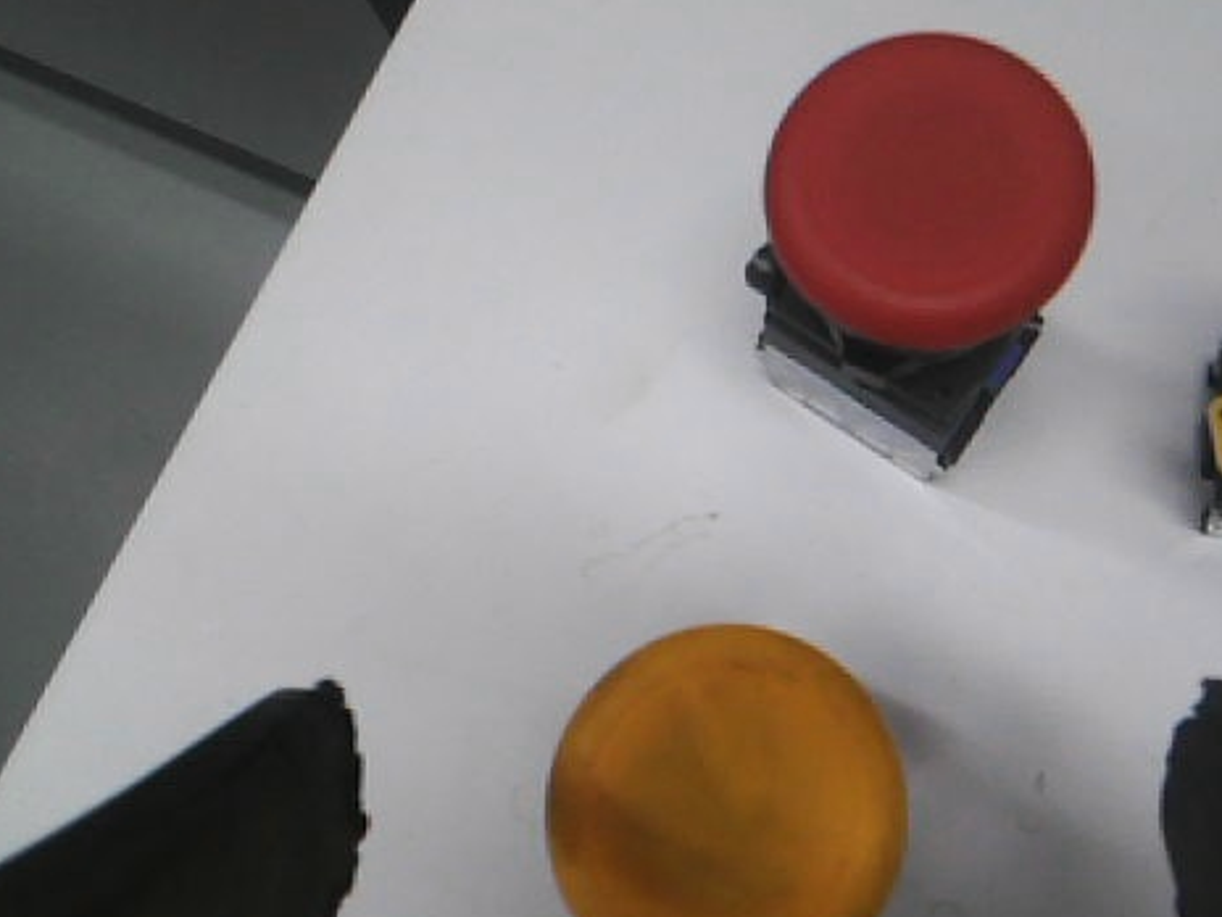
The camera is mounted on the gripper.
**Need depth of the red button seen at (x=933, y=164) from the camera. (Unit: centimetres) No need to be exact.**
15 centimetres

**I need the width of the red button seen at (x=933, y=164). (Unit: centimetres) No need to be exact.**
4 centimetres

